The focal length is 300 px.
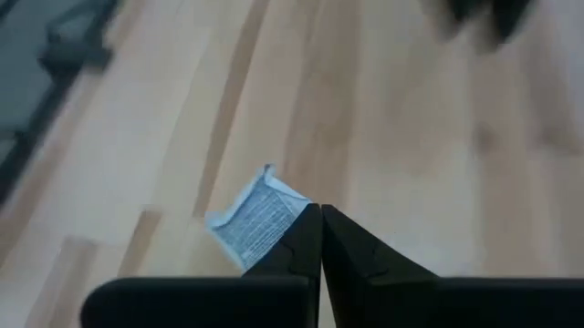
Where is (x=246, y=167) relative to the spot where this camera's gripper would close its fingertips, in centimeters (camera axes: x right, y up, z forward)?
(-4.4, 1.7, 9.8)

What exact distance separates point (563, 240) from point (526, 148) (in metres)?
0.062

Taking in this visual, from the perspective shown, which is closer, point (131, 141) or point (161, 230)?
point (161, 230)

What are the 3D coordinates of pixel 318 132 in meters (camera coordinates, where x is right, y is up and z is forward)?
(0.018, 0.024, 0.215)

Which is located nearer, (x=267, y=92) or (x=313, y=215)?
(x=313, y=215)

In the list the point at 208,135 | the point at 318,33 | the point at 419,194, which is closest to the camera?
the point at 419,194

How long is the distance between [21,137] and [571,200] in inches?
15.40

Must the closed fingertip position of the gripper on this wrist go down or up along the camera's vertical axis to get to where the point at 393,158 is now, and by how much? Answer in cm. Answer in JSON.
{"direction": "up", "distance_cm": 2.3}

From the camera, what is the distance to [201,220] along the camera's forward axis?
19.3cm

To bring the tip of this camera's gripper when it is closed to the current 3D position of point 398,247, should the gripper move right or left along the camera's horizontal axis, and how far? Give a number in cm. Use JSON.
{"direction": "right", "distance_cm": 5.3}

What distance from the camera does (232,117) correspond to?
22.4 centimetres

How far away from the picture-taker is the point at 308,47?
9.78 inches

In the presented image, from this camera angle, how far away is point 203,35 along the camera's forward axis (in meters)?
0.261

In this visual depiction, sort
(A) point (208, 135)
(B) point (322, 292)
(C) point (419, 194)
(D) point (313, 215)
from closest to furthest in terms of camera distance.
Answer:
1. (D) point (313, 215)
2. (B) point (322, 292)
3. (C) point (419, 194)
4. (A) point (208, 135)

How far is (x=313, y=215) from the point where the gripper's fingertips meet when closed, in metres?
0.016

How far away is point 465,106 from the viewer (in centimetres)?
21.6

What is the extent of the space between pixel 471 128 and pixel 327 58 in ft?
0.397

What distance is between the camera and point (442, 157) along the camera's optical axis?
0.201 m

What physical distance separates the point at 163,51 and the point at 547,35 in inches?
12.66

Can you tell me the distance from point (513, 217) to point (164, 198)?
0.226 m

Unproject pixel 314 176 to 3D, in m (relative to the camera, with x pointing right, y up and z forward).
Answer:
(0.014, -0.007, 0.201)

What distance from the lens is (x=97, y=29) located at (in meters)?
0.271

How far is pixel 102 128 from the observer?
227mm

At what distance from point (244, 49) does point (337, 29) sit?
0.082 metres

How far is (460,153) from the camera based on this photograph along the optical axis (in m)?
0.202

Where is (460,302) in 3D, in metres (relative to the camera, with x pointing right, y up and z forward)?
(0.020, -0.017, 0.035)
